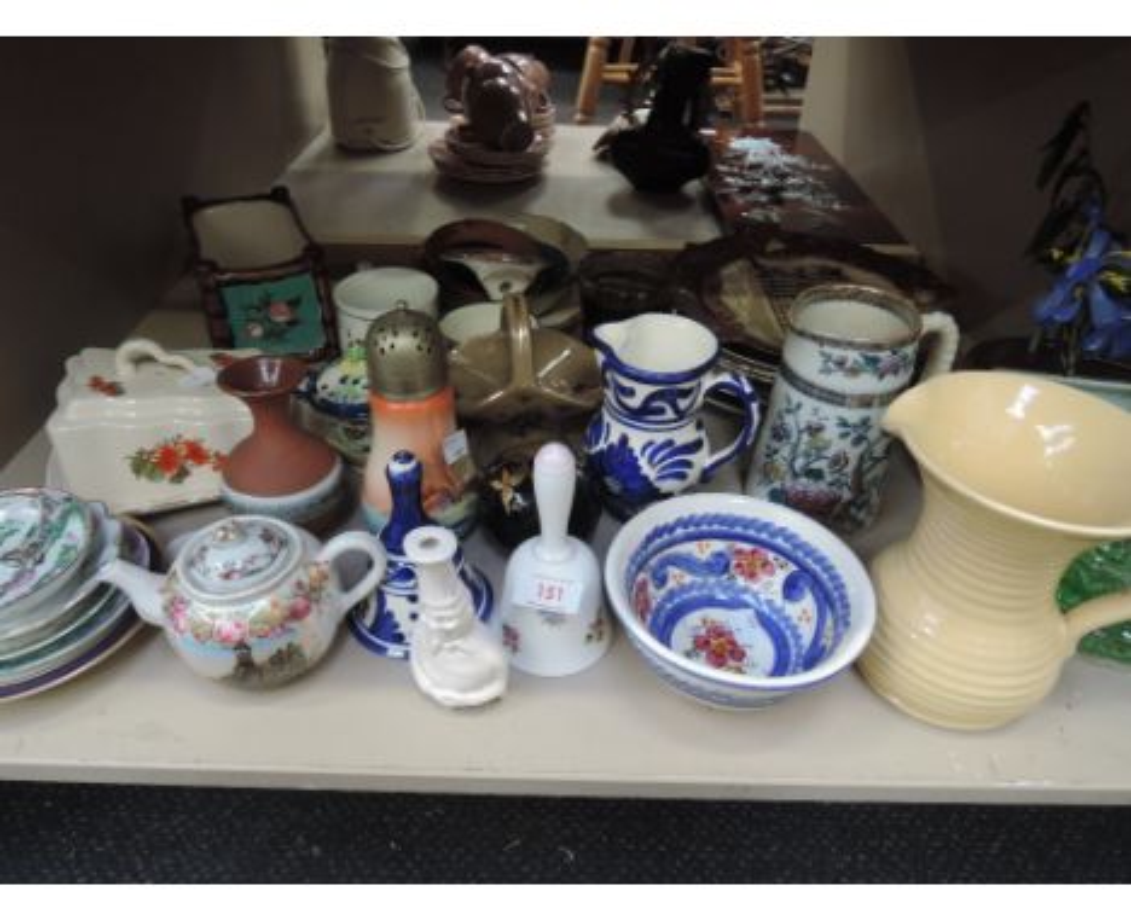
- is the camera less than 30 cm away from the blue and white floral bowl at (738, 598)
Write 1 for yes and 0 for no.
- 0
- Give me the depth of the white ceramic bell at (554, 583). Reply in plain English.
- About 68.9 cm.
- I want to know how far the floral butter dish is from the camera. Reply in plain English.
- The camera is 79.3 cm from the floral butter dish.
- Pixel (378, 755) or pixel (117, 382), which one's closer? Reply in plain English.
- pixel (378, 755)
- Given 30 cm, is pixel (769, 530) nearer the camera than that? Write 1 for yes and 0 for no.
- 0
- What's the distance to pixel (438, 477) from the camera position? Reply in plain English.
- The depth is 75.2 cm.
